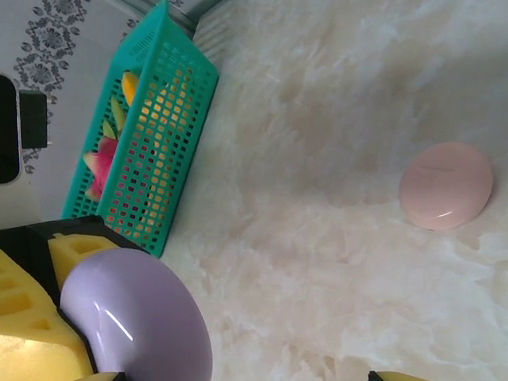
the pale pink round case seen at (448, 181) is the destination; in depth from the camera, the teal basket seen at (159, 138) goes closer
Taking the pale pink round case seen at (448, 181) as reference, the teal basket seen at (159, 138) appears on the left side in the photo.
